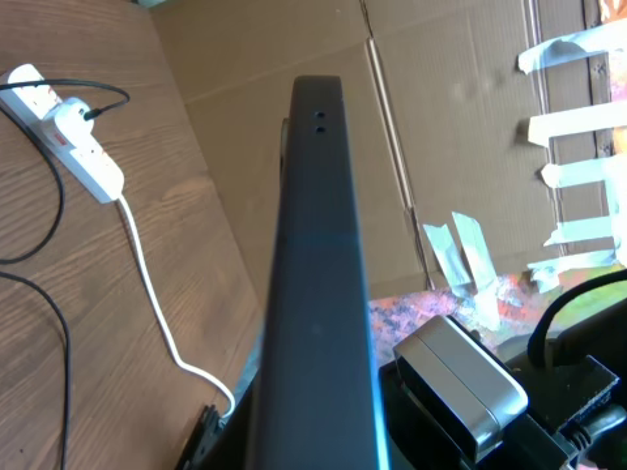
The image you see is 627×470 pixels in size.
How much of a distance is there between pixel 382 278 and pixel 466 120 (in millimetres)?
412

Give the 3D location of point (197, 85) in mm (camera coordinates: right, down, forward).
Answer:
(-265, -341, 954)

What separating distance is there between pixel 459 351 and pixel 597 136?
0.962 metres

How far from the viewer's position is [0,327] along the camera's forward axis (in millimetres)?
420

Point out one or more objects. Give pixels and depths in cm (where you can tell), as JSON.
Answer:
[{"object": "cardboard wall", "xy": [260, 90], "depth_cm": 94.2}, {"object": "white plug", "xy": [67, 120], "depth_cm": 50.9}, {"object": "phone", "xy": [314, 287]}]

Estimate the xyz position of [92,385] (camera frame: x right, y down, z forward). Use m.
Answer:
(-0.280, 0.191, 0.518)

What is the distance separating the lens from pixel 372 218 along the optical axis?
3.332 ft

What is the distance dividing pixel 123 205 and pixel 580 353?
0.621 meters

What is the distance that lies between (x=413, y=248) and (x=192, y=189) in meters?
0.531

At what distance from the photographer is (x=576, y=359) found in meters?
0.200

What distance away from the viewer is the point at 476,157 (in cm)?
94.6

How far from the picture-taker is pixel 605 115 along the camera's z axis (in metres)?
0.891

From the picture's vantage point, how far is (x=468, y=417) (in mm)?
134

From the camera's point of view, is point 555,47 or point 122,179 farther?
point 555,47

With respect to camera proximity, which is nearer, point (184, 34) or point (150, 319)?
point (150, 319)

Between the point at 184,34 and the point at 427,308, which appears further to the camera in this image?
the point at 427,308

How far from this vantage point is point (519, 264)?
1.020 meters

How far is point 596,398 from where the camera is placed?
139 mm
